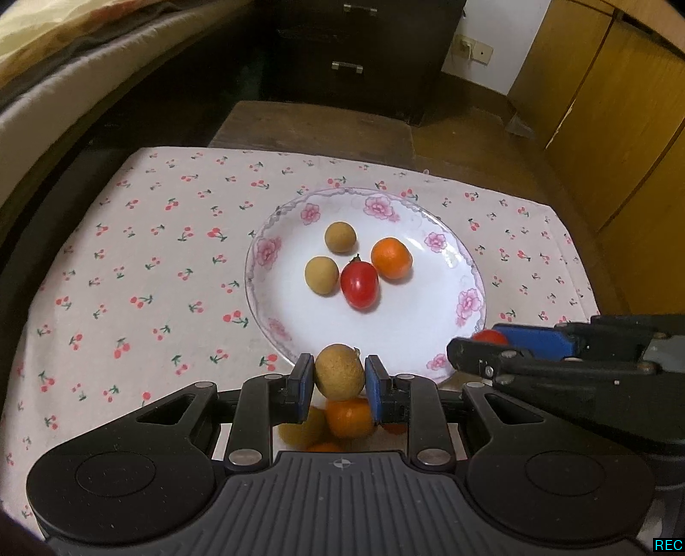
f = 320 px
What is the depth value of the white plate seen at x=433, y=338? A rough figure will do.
The depth of the white plate seen at x=433, y=338 is 245 mm.
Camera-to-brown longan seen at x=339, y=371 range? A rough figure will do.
From the lens, the brown longan seen at x=339, y=371 is about 146 mm away.
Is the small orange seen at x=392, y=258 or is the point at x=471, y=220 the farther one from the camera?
Of the small orange seen at x=392, y=258 and the point at x=471, y=220, the more remote from the camera is the point at x=471, y=220.
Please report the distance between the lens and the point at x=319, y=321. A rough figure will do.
The point at x=319, y=321 sits 241 mm from the camera.
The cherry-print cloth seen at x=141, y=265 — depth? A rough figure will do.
The distance from the camera to the cherry-print cloth seen at x=141, y=265 comes out to 241 mm.
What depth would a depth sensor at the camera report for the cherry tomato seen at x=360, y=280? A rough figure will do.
From where the picture was taken, the cherry tomato seen at x=360, y=280 is about 239 mm away.
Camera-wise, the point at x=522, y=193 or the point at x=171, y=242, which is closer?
Weighing the point at x=522, y=193 against the point at x=171, y=242 for camera distance, the nearer is the point at x=171, y=242.
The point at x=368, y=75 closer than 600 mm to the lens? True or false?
false
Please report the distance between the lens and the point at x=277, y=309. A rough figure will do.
From the lens, the point at x=277, y=309 is about 228 mm away.
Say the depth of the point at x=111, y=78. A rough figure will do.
The distance between the lens and the point at x=111, y=78 is 240 mm.
